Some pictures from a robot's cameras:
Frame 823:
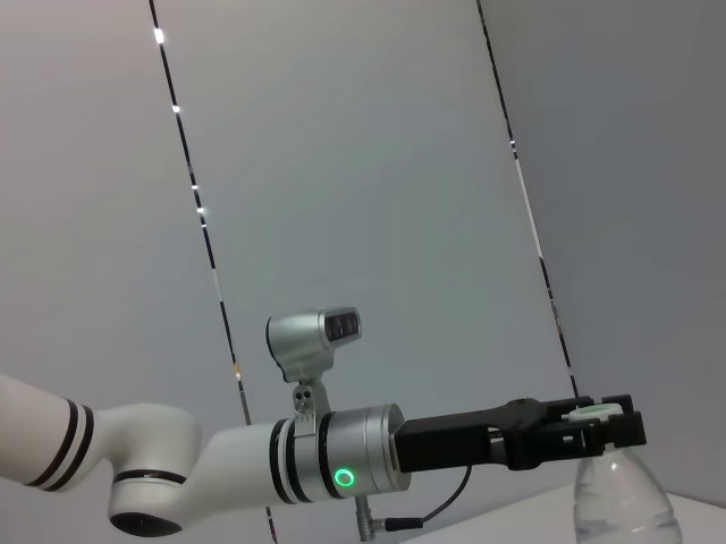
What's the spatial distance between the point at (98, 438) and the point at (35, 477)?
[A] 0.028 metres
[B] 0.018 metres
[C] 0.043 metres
C
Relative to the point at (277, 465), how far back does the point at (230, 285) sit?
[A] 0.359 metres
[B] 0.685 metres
A
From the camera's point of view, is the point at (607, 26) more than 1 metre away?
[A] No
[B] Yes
A
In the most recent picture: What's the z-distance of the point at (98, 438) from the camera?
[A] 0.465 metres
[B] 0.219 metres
A
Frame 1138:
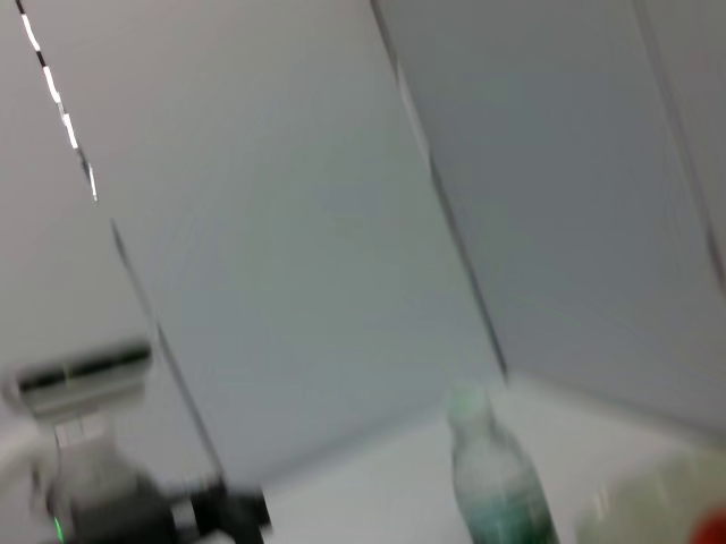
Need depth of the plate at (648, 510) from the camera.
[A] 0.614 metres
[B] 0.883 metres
A
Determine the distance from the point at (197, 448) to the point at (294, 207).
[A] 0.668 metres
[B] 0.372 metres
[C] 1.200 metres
B
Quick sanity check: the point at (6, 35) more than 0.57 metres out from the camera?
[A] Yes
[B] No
A
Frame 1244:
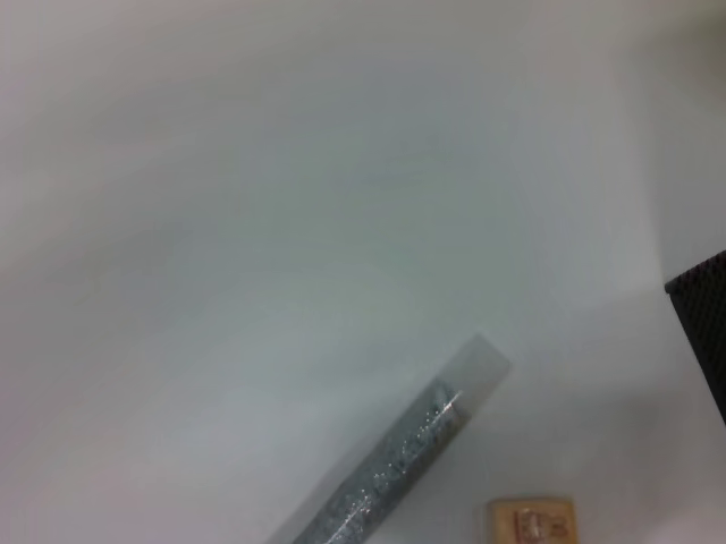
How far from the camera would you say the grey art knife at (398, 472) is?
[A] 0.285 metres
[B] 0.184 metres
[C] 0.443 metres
B
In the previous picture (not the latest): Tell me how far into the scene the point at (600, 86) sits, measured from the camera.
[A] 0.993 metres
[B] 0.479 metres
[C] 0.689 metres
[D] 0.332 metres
C
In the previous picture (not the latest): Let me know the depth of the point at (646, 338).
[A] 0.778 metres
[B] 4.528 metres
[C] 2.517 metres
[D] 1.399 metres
A
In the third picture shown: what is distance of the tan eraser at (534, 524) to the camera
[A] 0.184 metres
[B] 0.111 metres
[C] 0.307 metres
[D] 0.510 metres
A
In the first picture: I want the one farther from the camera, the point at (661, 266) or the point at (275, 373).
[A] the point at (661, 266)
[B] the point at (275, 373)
B
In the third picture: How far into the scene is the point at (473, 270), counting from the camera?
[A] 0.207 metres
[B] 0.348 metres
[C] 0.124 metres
A
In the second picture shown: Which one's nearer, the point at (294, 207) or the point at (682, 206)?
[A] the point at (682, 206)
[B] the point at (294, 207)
A
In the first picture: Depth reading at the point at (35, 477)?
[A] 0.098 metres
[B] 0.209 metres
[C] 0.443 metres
C
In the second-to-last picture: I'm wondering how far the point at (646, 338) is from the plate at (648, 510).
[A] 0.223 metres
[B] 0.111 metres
A
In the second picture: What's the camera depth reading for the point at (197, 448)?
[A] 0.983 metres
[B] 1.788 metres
A
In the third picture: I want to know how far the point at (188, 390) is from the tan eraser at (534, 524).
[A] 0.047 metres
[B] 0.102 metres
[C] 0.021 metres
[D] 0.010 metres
B
